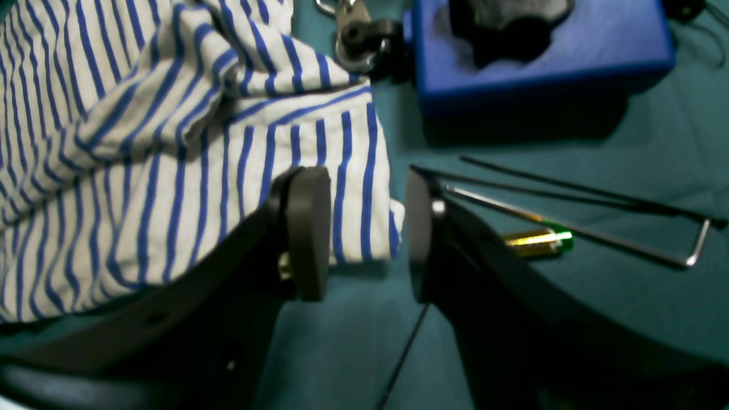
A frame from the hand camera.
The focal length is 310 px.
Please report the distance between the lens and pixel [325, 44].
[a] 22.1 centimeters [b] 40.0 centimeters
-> [a]
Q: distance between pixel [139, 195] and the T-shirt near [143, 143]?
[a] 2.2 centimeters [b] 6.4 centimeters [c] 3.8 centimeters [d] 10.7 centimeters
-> [c]
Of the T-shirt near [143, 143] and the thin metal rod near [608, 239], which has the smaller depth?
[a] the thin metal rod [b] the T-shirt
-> [a]
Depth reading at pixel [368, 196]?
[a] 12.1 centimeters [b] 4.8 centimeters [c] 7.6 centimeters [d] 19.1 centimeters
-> [d]
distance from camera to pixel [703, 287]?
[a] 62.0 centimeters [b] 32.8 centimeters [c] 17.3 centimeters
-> [c]
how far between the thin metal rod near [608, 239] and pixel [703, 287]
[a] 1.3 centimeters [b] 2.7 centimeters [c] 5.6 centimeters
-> [c]
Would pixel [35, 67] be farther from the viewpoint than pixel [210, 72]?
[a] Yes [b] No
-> [a]
